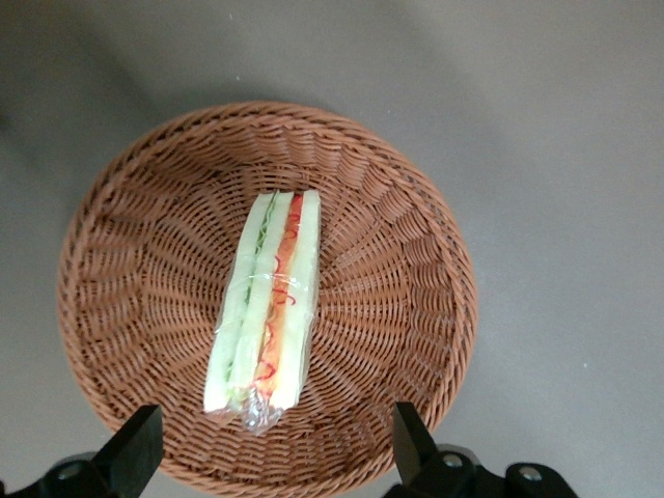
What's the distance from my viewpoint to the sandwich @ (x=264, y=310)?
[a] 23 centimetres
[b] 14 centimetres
[a]
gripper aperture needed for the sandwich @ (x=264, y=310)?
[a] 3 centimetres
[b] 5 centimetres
[b]
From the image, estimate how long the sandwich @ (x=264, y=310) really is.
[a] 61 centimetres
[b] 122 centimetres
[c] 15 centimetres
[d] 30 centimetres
[c]
